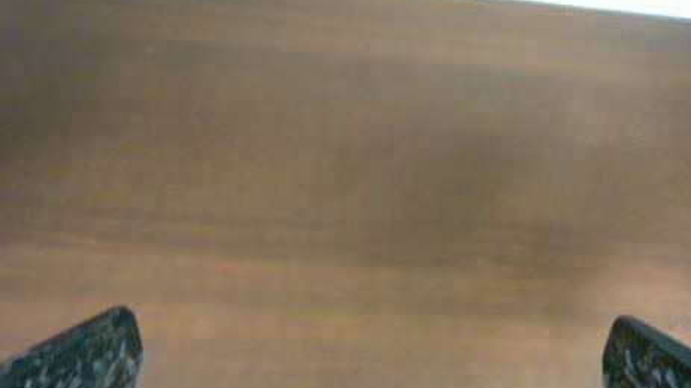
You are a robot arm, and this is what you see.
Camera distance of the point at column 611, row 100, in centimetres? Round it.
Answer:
Around 61cm
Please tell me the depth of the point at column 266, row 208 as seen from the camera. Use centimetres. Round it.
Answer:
Around 51cm
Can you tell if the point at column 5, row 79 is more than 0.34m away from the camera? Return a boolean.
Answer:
True
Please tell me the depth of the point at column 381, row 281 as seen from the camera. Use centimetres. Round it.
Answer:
Around 48cm
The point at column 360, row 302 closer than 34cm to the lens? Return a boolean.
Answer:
False
